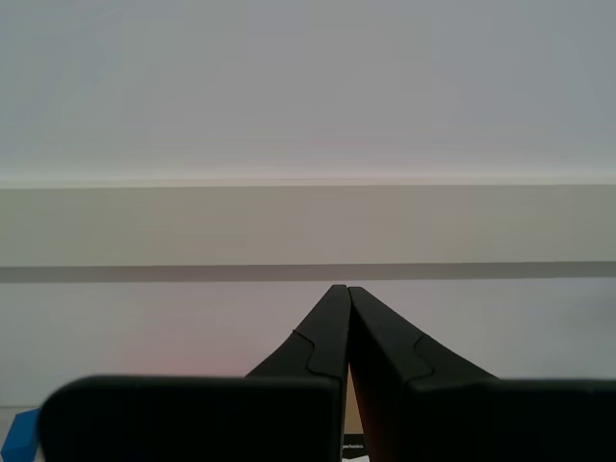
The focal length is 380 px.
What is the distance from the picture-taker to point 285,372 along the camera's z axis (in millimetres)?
59

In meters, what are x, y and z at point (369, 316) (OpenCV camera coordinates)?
(0.012, 0.019, 0.083)

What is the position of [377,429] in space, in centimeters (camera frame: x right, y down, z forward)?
(1.2, 3.9, 7.3)

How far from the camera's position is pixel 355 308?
0.290ft

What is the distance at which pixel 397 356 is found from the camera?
2.57 inches

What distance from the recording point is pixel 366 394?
81mm

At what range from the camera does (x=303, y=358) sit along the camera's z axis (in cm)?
6.4

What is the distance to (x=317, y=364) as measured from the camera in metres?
0.061

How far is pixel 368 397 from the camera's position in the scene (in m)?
0.080

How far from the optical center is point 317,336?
72mm

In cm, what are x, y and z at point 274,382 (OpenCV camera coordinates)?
(-0.4, 1.4, 3.5)

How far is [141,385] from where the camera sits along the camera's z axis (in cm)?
3.4
